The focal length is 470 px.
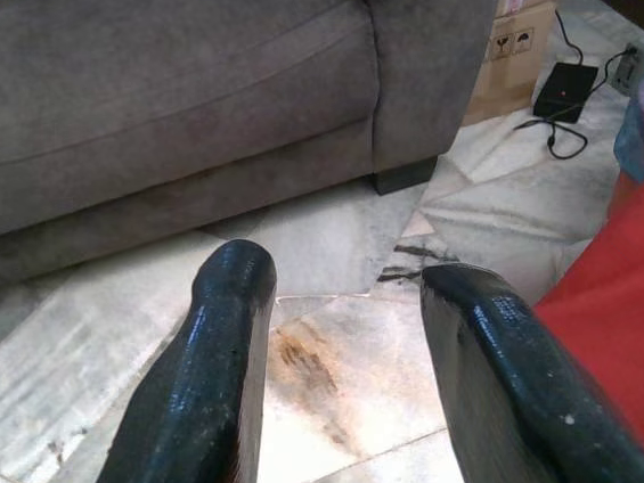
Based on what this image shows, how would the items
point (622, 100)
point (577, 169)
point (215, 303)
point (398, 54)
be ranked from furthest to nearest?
point (622, 100) → point (577, 169) → point (398, 54) → point (215, 303)

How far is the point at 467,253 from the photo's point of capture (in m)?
0.868

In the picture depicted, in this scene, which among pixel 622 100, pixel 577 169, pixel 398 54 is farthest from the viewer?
pixel 622 100

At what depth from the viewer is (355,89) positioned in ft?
2.424

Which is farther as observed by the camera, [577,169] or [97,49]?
[577,169]

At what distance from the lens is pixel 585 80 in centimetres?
115.2

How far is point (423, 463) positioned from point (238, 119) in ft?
1.855

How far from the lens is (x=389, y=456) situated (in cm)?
64.6

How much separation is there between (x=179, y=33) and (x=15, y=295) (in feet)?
2.104

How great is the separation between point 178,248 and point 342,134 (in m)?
0.414

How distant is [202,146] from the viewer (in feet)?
2.354

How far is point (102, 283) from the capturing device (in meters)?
0.915

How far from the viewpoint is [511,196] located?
0.955 meters

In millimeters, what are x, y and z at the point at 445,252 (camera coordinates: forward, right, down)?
(876, 232, 21)

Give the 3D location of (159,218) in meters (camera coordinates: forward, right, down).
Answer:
(0.825, -0.292, -0.042)

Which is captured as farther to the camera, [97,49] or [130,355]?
[130,355]

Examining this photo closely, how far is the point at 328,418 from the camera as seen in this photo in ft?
2.263

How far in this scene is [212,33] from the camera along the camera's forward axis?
0.656m

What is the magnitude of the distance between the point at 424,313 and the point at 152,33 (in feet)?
2.248

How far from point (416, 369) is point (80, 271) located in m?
0.697

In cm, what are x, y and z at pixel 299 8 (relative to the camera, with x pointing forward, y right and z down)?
(67.1, -3.3, -33.6)

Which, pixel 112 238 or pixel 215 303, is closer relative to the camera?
pixel 215 303

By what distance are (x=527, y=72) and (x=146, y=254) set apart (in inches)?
37.49
